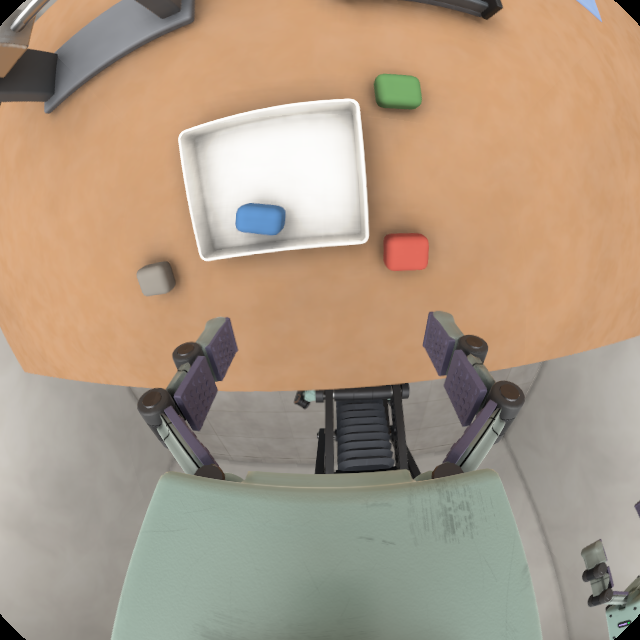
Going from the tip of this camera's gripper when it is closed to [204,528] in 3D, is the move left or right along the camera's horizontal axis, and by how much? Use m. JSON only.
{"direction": "left", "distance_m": 0.027}

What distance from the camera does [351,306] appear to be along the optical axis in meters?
0.293

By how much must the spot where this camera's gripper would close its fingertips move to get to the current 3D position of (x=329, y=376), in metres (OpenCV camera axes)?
(0.008, 0.070, 0.207)

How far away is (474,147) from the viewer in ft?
0.638

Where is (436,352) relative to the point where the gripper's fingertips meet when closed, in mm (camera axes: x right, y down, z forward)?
(53, 10, -19)

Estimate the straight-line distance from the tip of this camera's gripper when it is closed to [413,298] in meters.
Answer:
0.180

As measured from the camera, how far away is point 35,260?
0.255 metres

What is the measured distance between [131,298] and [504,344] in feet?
1.742

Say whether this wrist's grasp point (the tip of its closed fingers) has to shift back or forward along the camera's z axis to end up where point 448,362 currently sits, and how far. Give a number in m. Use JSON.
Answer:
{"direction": "back", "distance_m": 0.026}

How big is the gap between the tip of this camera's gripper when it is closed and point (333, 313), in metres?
0.159

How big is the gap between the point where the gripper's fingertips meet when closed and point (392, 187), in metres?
0.172

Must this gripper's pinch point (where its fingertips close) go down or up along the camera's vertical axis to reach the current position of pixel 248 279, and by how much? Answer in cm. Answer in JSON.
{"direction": "up", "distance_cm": 5.1}

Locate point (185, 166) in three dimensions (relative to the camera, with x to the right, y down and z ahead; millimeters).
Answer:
(-122, -139, 187)

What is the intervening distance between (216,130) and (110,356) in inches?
15.50

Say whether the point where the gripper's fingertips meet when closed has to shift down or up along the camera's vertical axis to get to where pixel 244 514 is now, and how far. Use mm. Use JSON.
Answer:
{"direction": "down", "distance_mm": 31}

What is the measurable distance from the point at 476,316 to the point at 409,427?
1.610 metres

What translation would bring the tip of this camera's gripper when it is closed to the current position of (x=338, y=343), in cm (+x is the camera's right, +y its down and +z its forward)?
(1.8, 2.3, 17.9)

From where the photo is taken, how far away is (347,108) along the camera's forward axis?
17.8 centimetres

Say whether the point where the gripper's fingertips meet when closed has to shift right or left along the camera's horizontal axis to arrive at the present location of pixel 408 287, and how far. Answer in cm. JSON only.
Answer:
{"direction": "right", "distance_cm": 9.3}

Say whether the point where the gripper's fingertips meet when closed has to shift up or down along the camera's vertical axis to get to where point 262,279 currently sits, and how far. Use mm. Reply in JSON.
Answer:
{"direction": "up", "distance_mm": 50}
